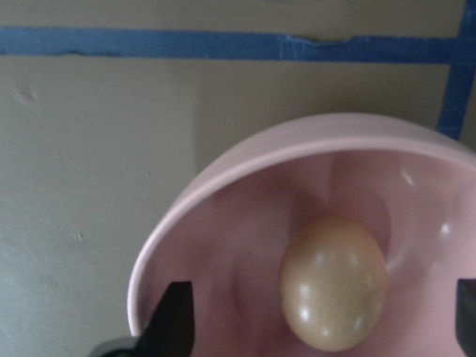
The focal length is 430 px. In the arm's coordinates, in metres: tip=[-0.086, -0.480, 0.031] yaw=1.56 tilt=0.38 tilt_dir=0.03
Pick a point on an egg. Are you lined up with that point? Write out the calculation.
Egg: at (332, 271)
Where the gripper would land: (321, 290)
Gap right in the picture ≈ 0.004 m
Gap up in the picture ≈ 0.006 m
Picture right, in the arm's axes = (cos(yaw), sin(yaw)) = (cos(1.56), sin(1.56)) = (0.011, 1.000)
Picture up, in the arm's axes = (-sin(yaw), cos(yaw)) = (-1.000, 0.011)
Move = gap right · picture right + gap up · picture up = 0.004 · (0.011, 1.000) + 0.006 · (-1.000, 0.011) = (-0.006, 0.004) m
Goal = tip + move = (-0.086, -0.480) + (-0.006, 0.004) = (-0.092, -0.476) m
Distance to move = √((-0.006)² + 0.004²) = 0.007 m
Lined up (within 0.02 m)? 0.007 < 0.02, so yes
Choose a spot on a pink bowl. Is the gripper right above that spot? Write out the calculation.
Pink bowl: at (449, 218)
Where the gripper would land: (321, 290)
Gap right in the picture ≈ 0.049 m
Gap up in the picture ≈ 0.021 m
Picture right, in the arm's axes = (cos(yaw), sin(yaw)) = (cos(1.56), sin(1.56)) = (0.011, 1.000)
Picture up, in the arm's axes = (-sin(yaw), cos(yaw)) = (-1.000, 0.011)
Move = gap right · picture right + gap up · picture up = 0.049 · (0.011, 1.000) + 0.021 · (-1.000, 0.011) = (-0.020, 0.049) m
Goal = tip + move = (-0.086, -0.480) + (-0.020, 0.049) = (-0.106, -0.431) m
Distance to move = √((-0.020)² + 0.049²) = 0.053 m
Lined up (within 0.02 m)? 0.053 ≥ 0.02, so no
